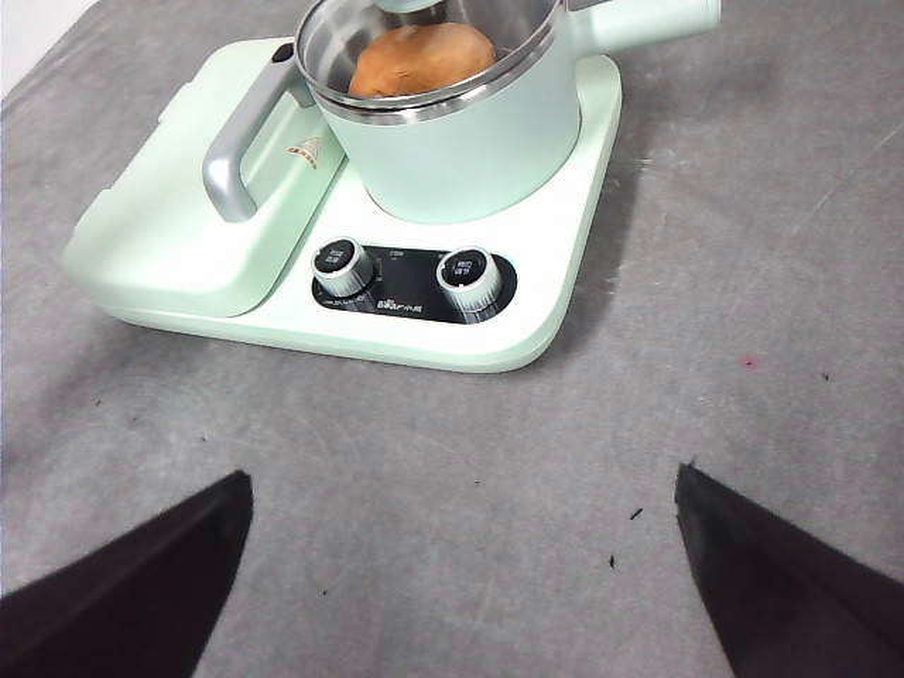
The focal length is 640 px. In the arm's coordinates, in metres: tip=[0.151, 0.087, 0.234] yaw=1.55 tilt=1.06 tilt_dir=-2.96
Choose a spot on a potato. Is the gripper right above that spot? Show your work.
Potato: pixel (420, 58)
Spot straight below the gripper: below the image
Gap right in the image ≈ -0.048 m
Gap up in the image ≈ 0.288 m
Image right, in the arm's axes = (cos(yaw), sin(yaw)) = (cos(1.55), sin(1.55)) = (0.021, 1.000)
Image up, in the arm's axes = (-sin(yaw), cos(yaw)) = (-1.000, 0.021)
Move = gap right * image right + gap up * image up = -0.048 * (0.021, 1.000) + 0.288 * (-1.000, 0.021) = (-0.289, -0.042) m
Goal = tip + move = (0.151, 0.087) + (-0.289, -0.042) = (-0.138, 0.045) m
Distance to move = sqrt((-0.289)^2 + (-0.042)^2) = 0.292 m
Lined up (within 0.02 m)? 0.292 >= 0.02, so no
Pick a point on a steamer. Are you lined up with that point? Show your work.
Steamer: pixel (466, 134)
Spot straight below the gripper: below the image
Gap right in the image ≈ -0.030 m
Gap up in the image ≈ 0.244 m
Image right, in the arm's axes = (cos(yaw), sin(yaw)) = (cos(1.55), sin(1.55)) = (0.021, 1.000)
Image up, in the arm's axes = (-sin(yaw), cos(yaw)) = (-1.000, 0.021)
Move = gap right * image right + gap up * image up = -0.030 * (0.021, 1.000) + 0.244 * (-1.000, 0.021) = (-0.245, -0.025) m
Goal = tip + move = (0.151, 0.087) + (-0.245, -0.025) = (-0.094, 0.062) m
Distance to move = sqrt((-0.245)^2 + (-0.025)^2) = 0.246 m
Lined up (within 0.02 m)? 0.246 >= 0.02, so no
